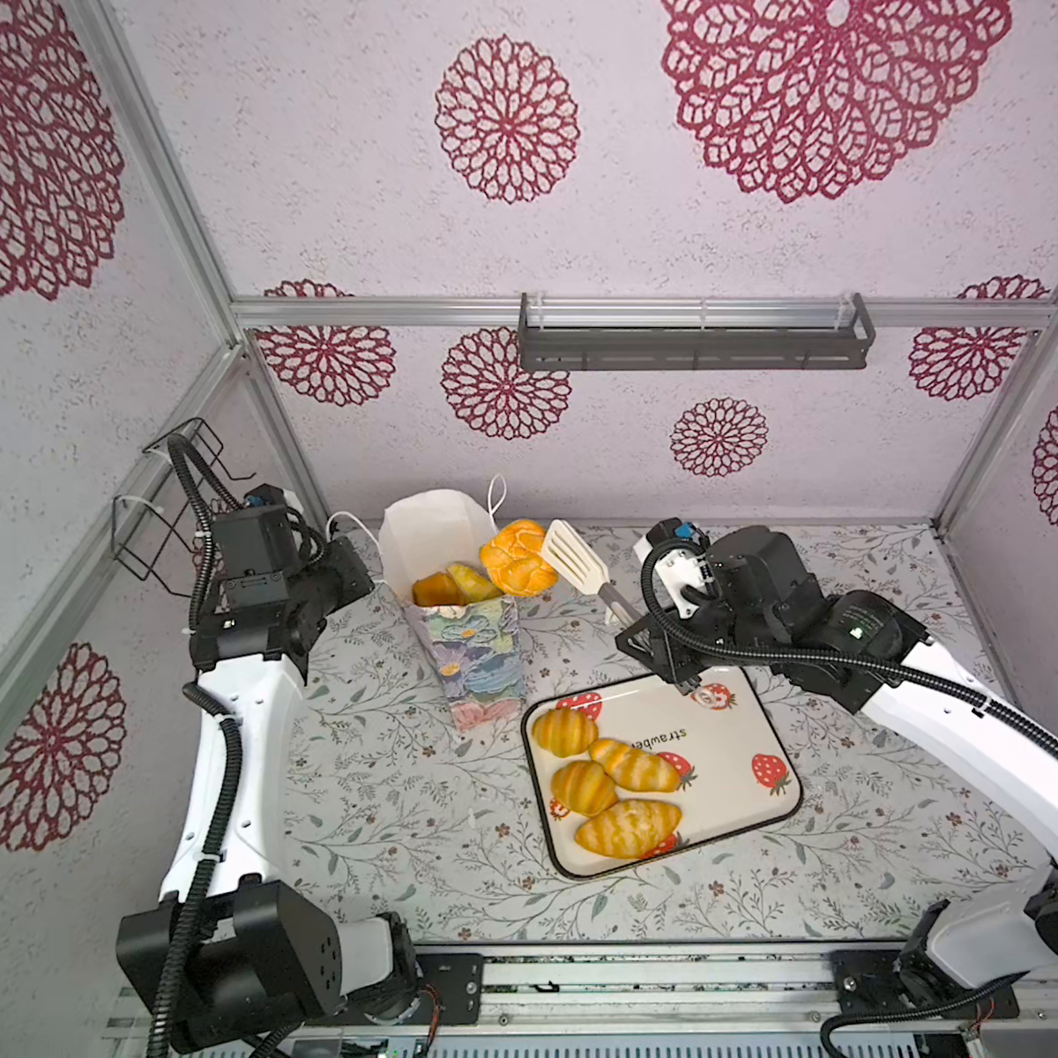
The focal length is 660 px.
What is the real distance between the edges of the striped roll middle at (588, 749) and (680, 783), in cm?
13.5
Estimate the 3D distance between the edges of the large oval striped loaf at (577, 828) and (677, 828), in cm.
13.0
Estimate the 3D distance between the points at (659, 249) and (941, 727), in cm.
73.2
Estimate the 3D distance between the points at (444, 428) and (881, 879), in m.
0.94
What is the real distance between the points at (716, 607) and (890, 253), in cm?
63.6
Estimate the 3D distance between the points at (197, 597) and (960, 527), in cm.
124.2
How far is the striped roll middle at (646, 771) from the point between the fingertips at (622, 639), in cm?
27.9
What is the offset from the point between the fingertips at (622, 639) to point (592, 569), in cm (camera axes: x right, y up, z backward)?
-3.3, 7.5, 0.3
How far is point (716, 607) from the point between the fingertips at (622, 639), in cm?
12.9
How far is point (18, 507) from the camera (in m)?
0.63
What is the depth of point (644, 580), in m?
0.55
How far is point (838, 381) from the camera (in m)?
1.07
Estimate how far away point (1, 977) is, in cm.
61.6
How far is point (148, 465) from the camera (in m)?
0.79
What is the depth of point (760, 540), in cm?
50.9
